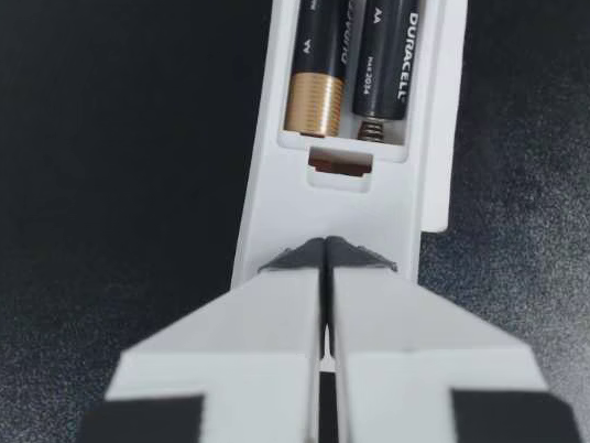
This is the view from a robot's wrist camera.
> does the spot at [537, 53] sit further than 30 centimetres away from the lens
No
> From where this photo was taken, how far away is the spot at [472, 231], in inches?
About 7.6 inches
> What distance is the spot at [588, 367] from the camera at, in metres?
About 0.189 metres
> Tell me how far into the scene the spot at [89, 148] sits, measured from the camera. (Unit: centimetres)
About 19.8 centimetres
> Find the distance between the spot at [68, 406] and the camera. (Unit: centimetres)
About 19.2 centimetres
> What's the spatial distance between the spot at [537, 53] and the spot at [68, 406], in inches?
About 6.4 inches
